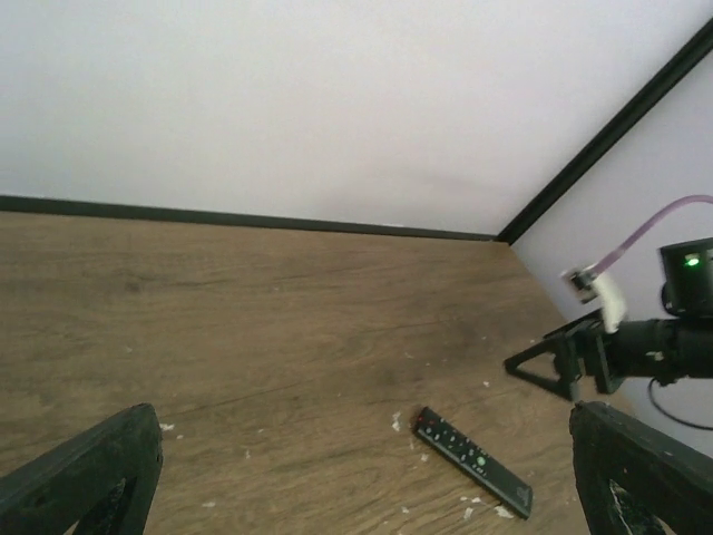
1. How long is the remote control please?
6.2 inches.
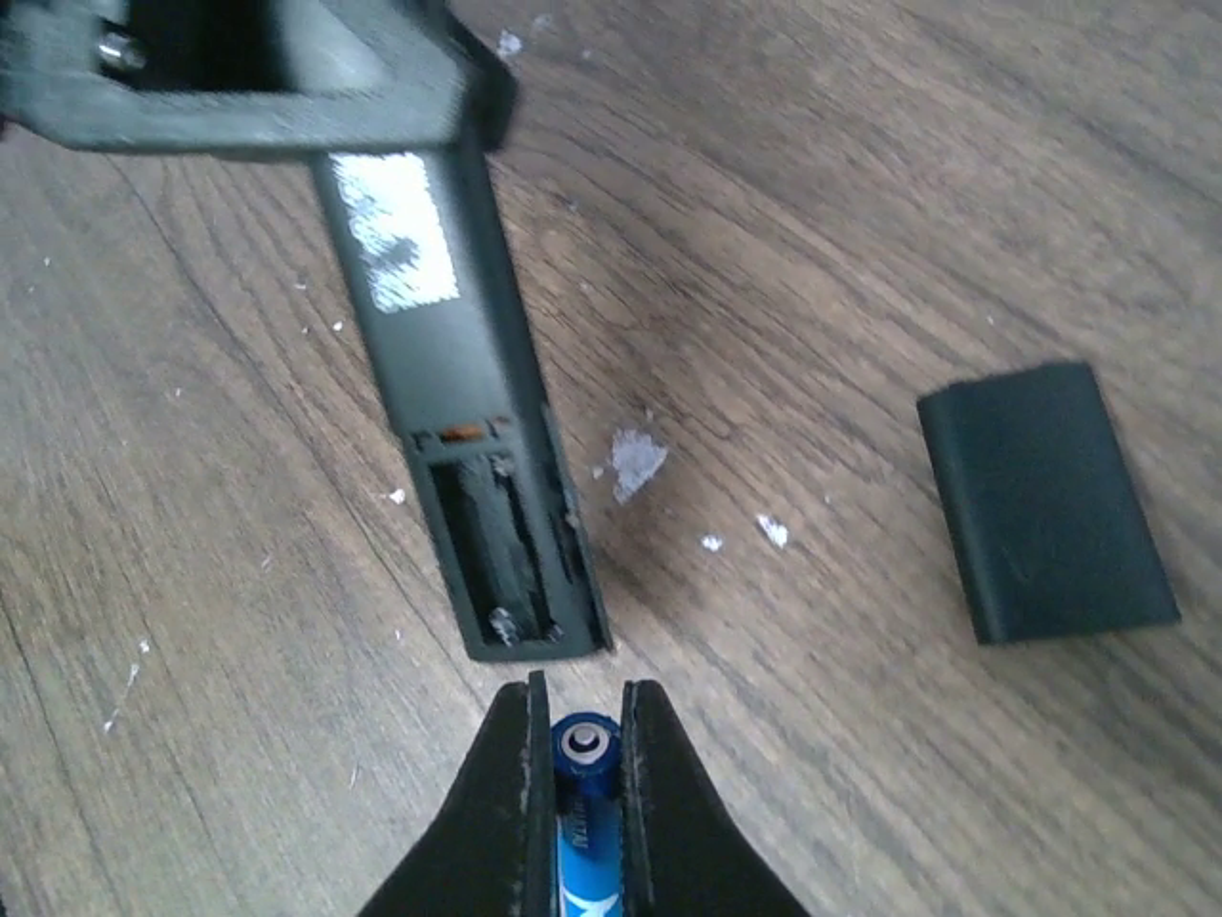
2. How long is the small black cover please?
2.4 inches.
